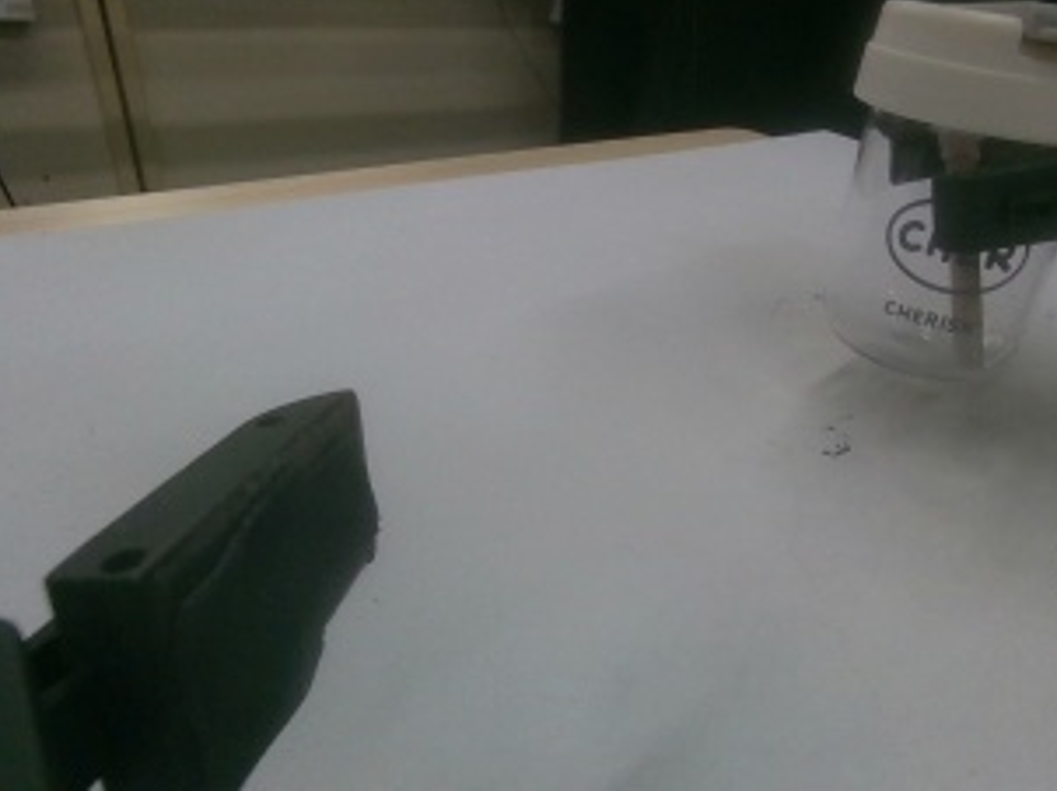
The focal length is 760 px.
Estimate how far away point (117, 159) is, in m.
1.291
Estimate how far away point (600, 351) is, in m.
0.310
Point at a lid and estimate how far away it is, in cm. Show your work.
Pixel: (1016, 71)
Edges: (993, 133), (1014, 5)
Size in pixels = sqrt((1014 - 993)^2 + (133 - 5)^2) = 130 px
Actual size: about 3.4 cm
Distance = focal length * actual size / size in pixels = 760 * 3.4 / 130 = 19.9 cm
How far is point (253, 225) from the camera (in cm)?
37.1
